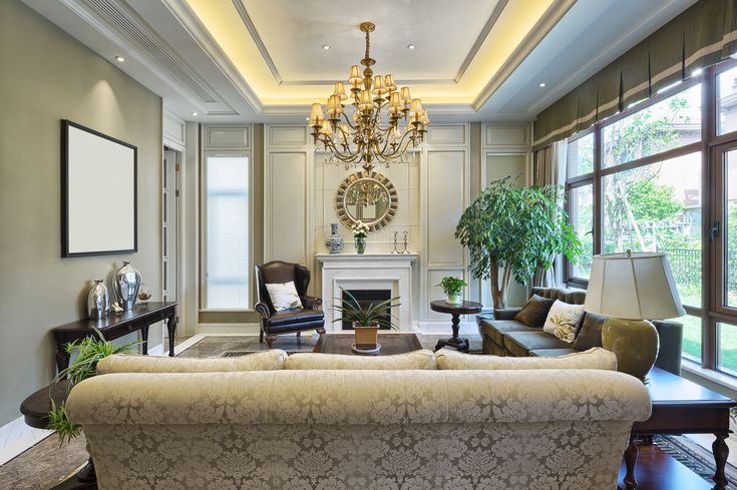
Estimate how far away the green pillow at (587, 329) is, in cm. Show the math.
Endpoints: (590, 313), (581, 351)
True size ~ 29.5 cm
Size in pixels = sqrt((590 - 581)**2 + (351 - 313)**2) = 39 px
Focal length ~ 390 px
Depth = focal length * true size / size in pixels = 390 * 29.5 / 39 = 295.0 cm
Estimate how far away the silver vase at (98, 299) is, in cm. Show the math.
Endpoints: (96, 279), (99, 319)
True size ~ 33.5 cm
Size in pixels = sqrt((99 - 96)**2 + (319 - 279)**2) = 40 px
Depth = focal length * true size / size in pixels = 390 * 33.5 / 40 = 326.6 cm
